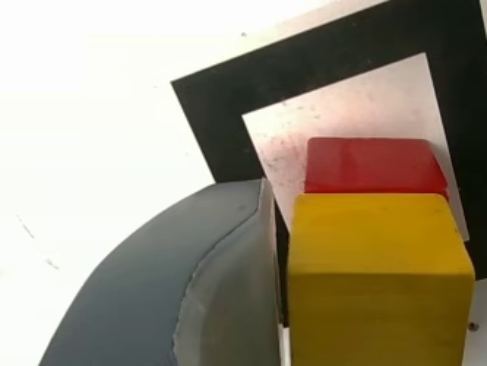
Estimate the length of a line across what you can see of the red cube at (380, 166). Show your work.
Physical size ≈ 4.0 cm
Edge pixels: (306, 162), (441, 170)
Size in pixels = √((441 − 306)² + (170 − 162)²) = 135 px
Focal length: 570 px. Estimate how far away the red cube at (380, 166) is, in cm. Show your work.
Distance from the camera = focal length × physical size / size in pixels = 570 × 4.0 / 135 = 16.9 cm
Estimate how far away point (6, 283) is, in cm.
23.4
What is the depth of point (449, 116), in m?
0.184
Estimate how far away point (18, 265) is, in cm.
22.9
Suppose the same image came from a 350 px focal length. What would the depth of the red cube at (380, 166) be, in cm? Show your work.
Distance from the camera = focal length × physical size / size in pixels = 350 × 4.0 / 135 = 10.4 cm
